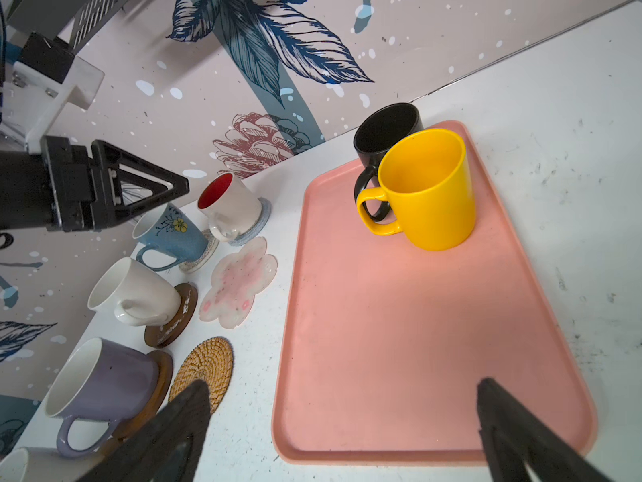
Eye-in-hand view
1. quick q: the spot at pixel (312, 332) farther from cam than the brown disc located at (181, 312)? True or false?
False.
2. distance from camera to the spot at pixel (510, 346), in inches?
8.4 in.
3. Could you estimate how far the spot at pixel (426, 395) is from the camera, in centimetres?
22.8 cm.
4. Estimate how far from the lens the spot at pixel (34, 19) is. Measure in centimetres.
36.0 cm.
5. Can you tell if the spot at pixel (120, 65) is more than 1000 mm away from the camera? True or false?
False.
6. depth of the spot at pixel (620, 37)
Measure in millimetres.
314 mm.
